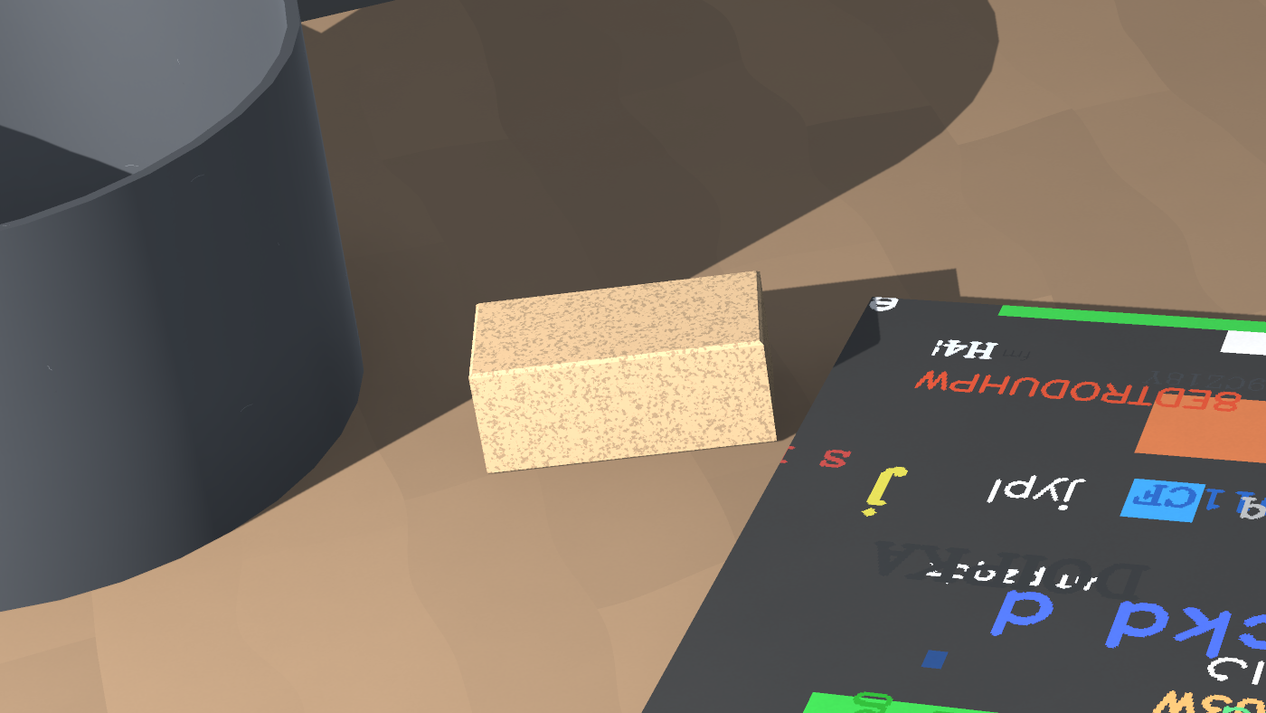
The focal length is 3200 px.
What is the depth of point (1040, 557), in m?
0.666
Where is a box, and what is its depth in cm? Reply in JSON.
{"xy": [623, 373], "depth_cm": 72.9}
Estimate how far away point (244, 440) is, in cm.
73.4
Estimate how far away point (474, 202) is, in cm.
86.1
